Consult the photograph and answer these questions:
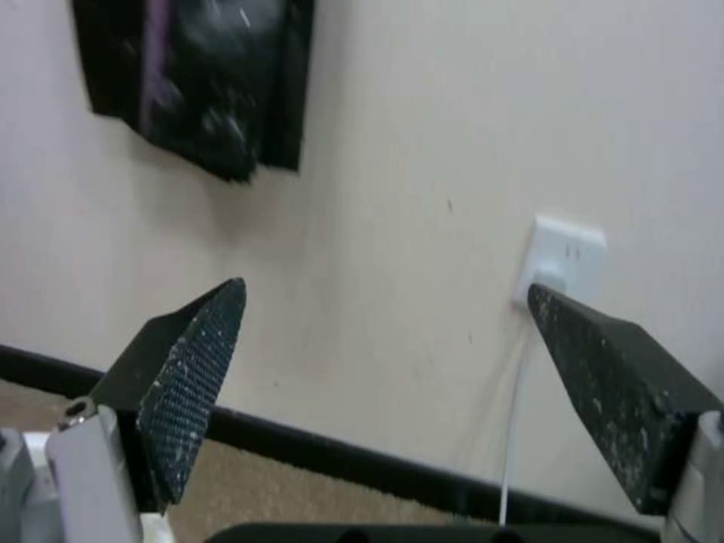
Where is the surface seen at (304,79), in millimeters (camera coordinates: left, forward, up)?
(60, 364, 145)

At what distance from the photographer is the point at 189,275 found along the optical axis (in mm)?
534

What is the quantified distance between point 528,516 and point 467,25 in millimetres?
564

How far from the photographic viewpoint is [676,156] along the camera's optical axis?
15.26 inches

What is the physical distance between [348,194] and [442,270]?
0.464ft

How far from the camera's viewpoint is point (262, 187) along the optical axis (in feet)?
1.55

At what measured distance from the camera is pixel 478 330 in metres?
0.50

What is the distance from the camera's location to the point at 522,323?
48.6cm

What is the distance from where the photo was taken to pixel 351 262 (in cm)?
49.1

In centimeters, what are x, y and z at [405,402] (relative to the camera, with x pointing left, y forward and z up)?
(-6.3, 56.4, -14.8)

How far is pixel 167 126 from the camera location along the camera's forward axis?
0.35 metres

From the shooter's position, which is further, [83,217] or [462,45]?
[83,217]

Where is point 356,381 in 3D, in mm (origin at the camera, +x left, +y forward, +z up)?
(12, 564, -125)

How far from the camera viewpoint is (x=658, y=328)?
461 millimetres

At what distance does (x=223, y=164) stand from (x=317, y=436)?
1.286 feet

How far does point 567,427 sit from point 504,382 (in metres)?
0.11

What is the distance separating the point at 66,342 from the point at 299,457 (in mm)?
416

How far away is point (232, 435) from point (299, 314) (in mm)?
230

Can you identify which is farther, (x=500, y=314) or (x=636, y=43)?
(x=500, y=314)

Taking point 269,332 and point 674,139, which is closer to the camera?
point 674,139

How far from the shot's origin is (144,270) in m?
0.54
